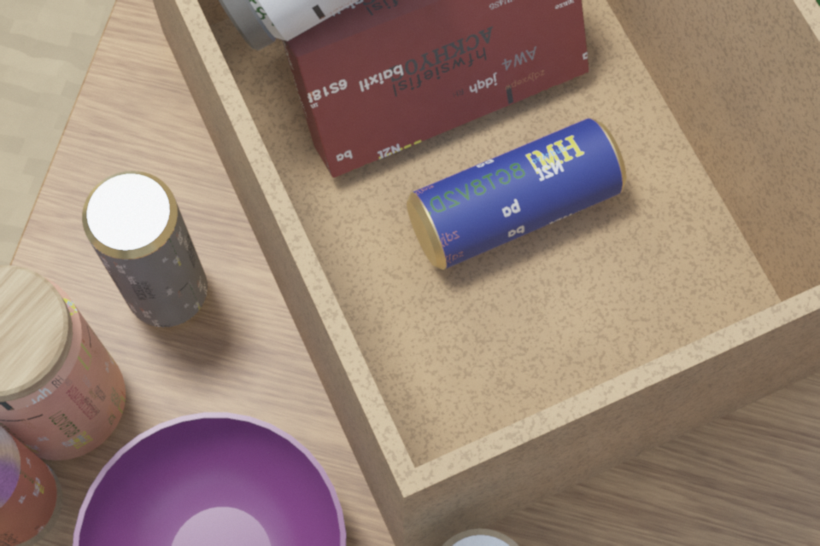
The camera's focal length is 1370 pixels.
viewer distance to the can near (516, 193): 33 inches
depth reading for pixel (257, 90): 37 inches
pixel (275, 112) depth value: 36 inches
